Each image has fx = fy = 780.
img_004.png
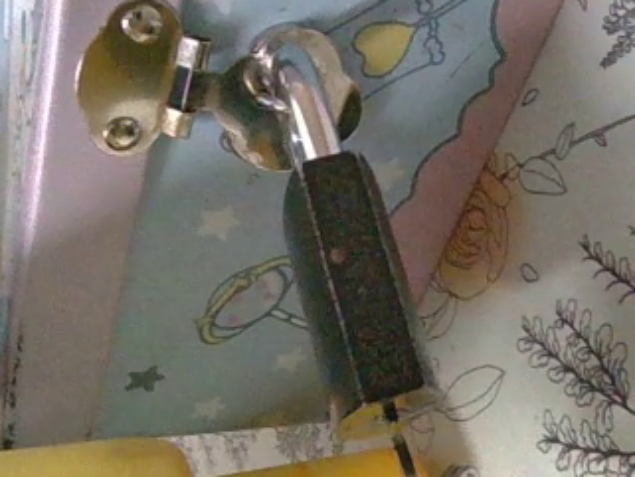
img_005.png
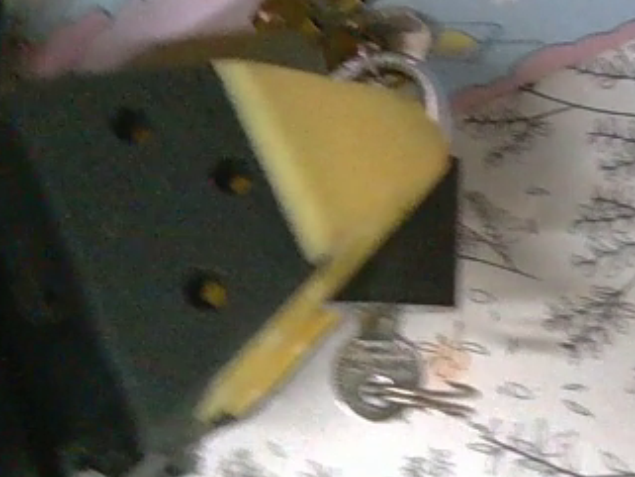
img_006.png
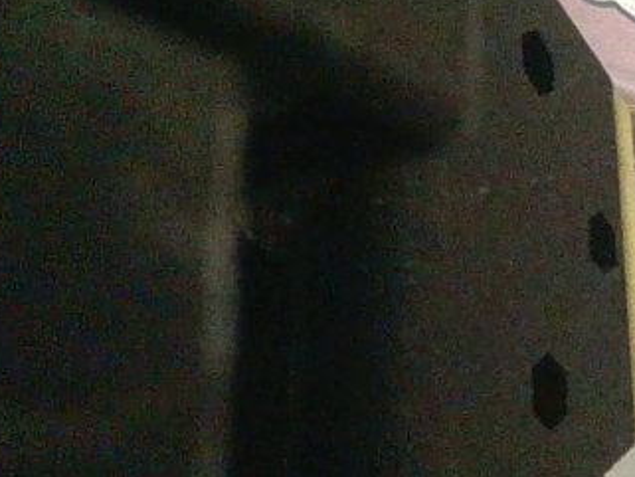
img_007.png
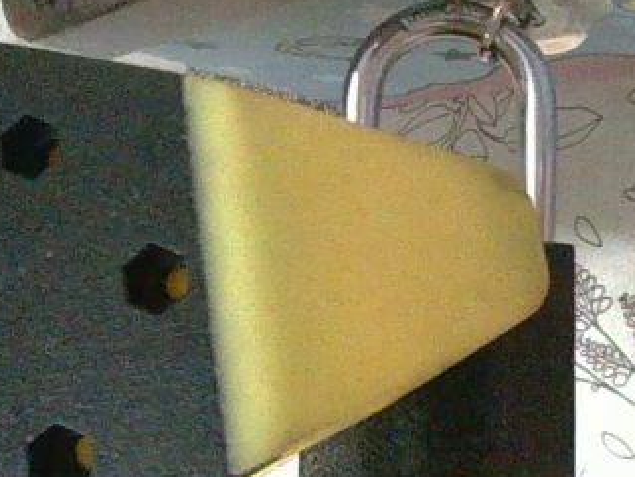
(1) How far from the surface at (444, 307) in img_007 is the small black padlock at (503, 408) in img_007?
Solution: 0.7 inches
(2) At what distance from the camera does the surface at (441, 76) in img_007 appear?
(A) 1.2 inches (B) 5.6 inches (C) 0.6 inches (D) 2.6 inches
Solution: B
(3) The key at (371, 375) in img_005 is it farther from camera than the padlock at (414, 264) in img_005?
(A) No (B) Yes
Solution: B
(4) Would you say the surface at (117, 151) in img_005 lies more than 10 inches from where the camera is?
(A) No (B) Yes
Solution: A
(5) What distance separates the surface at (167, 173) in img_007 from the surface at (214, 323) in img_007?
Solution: 0.5 inches
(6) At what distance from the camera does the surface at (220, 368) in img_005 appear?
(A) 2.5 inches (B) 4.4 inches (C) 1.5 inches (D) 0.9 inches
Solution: B
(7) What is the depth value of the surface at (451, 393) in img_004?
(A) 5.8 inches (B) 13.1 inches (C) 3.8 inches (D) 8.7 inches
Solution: A
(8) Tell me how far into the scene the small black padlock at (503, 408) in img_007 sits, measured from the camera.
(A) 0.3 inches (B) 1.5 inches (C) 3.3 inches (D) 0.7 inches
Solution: C
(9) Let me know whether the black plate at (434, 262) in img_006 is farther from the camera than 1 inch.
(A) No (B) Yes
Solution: B
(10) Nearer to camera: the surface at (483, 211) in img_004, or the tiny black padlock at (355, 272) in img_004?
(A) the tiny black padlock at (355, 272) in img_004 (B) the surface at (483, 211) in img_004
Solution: A
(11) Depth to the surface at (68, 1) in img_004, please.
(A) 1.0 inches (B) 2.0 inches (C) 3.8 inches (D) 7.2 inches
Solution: C
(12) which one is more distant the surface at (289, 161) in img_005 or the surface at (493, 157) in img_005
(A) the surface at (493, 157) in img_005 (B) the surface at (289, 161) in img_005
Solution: A
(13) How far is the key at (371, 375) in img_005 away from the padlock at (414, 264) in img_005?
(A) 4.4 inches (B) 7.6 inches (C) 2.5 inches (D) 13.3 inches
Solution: C
